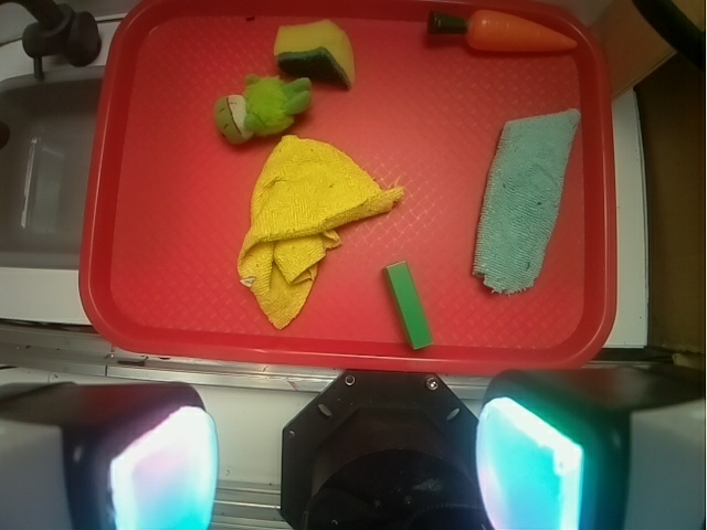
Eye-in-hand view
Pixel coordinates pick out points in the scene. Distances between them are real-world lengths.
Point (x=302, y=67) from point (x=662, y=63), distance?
0.265 meters.
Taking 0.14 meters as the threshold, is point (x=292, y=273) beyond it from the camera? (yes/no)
Yes.
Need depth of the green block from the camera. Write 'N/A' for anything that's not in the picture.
0.253 meters.
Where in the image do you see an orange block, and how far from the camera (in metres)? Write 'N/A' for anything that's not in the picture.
N/A
